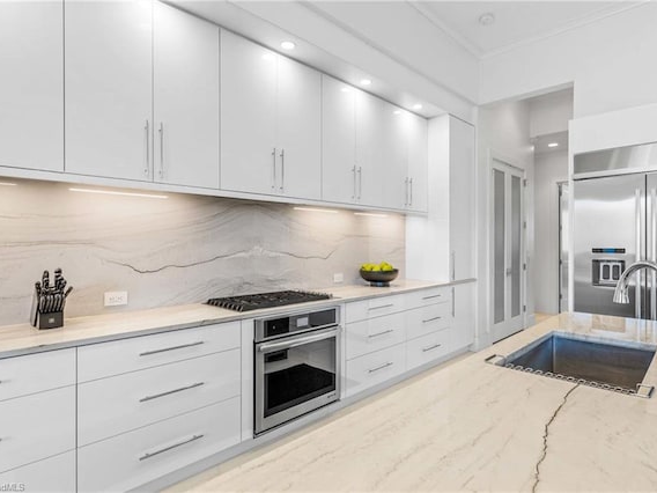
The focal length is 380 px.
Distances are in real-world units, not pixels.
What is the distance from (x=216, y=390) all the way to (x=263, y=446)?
0.54 meters

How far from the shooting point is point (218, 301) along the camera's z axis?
2.54 metres

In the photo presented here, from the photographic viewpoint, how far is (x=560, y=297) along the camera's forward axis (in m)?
6.32

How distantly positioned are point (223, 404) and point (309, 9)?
8.31 ft

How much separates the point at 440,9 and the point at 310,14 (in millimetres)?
1568

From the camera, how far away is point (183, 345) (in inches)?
77.9

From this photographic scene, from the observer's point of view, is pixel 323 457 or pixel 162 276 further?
pixel 162 276

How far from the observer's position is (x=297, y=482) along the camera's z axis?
652 mm

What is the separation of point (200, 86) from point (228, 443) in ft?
6.70

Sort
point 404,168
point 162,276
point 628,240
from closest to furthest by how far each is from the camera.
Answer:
1. point 162,276
2. point 628,240
3. point 404,168

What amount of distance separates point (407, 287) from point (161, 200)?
2.15 m

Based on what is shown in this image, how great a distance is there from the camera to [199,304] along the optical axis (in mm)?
2541

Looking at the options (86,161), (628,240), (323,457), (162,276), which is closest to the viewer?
(323,457)

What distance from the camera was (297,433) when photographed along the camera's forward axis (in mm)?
2515

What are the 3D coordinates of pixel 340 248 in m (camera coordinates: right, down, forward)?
(0.12, 0.02, 3.56)

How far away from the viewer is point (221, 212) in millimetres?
2724

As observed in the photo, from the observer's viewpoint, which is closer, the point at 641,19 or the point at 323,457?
the point at 323,457

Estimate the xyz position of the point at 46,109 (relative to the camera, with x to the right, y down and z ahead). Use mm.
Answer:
(-1261, -616, 1780)

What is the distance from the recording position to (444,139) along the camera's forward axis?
3.98 m

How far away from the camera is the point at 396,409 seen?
0.94m

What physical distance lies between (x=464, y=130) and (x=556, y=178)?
309 centimetres

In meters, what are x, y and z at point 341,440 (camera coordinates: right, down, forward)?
(0.03, 0.40, 0.79)
